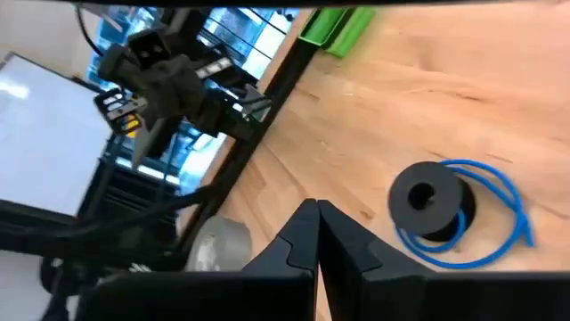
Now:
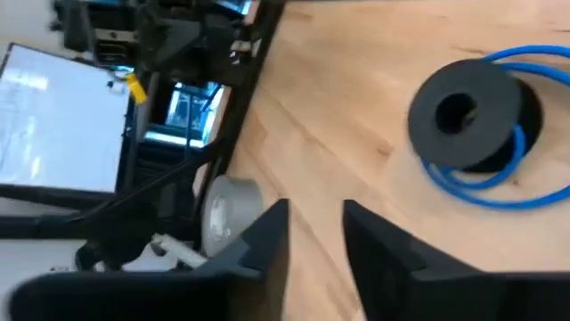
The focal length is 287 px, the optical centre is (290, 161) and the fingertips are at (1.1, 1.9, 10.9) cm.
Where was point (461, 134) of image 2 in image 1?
[424, 210]
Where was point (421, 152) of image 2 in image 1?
[396, 220]
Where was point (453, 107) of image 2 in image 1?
[421, 191]
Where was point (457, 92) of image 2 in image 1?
[424, 181]
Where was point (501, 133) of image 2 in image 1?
[450, 213]
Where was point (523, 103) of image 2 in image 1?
[464, 196]
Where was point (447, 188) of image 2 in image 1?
[412, 248]
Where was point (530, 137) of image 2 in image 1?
[468, 220]
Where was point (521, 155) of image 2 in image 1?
[462, 232]
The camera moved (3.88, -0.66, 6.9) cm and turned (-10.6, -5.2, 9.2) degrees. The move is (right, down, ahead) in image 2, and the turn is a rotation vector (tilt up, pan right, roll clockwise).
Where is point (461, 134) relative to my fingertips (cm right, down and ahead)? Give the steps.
Same point in image 1: (424, 210)
Lens distortion: small
Corrected for the turn = (424, 210) rotated by (10.6, 5.2, -9.2) degrees = (458, 133)
Shift in x = 458 - 461 = -3 px, too small to triangulate
Estimated depth ≈ 17.3 cm
Right of the camera = (x - centre x) · depth / focal length = (461 - 290) · 17.3 / 287 = 10.3 cm
Down from the camera = (y - centre y) · depth / focal length = (134 - 161) · 17.3 / 287 = -1.6 cm
Offset = (right, down, depth) - fingertips = (10.3, -1.6, 17.3) - (1.1, 1.9, 10.9) = (9.2, -3.5, 6.4) cm
Between the fingers? no
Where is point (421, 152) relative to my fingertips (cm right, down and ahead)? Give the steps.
Same point in image 1: (396, 220)
Lens distortion: small
Corrected for the turn = (396, 220) rotated by (10.6, 5.2, -9.2) degrees = (429, 147)
Shift in x = 429 - 421 = 8 px, too small to triangulate
Estimated depth ≈ 19.4 cm
Right of the camera = (x - centre x) · depth / focal length = (421 - 290) · 19.4 / 287 = 8.9 cm
Down from the camera = (y - centre y) · depth / focal length = (152 - 161) · 19.4 / 287 = -0.6 cm
Offset = (right, down, depth) - fingertips = (8.9, -0.6, 19.4) - (1.1, 1.9, 10.9) = (7.8, -2.5, 8.5) cm
Between the fingers? no
